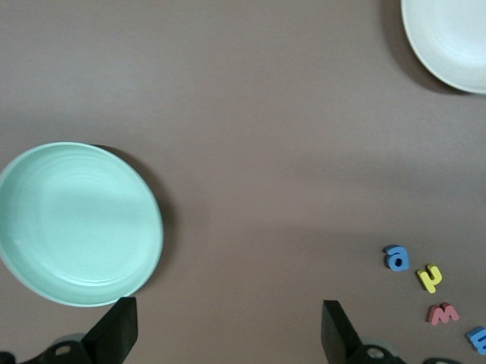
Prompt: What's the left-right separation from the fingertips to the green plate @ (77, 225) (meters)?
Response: That's 0.202 meters to the left.

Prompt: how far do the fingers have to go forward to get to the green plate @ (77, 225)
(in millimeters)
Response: 221 millimeters.

